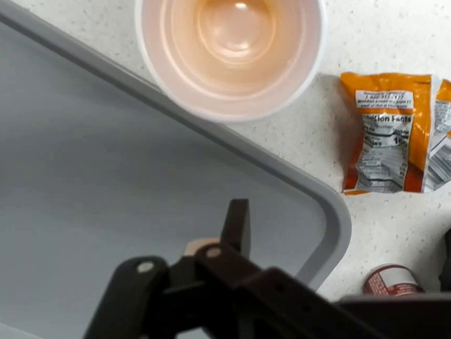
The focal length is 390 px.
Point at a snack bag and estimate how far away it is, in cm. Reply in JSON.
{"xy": [412, 155], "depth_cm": 28.7}
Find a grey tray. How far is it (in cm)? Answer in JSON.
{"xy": [90, 179], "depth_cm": 32.9}
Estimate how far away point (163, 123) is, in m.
0.317
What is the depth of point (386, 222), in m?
0.372
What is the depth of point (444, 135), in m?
0.301
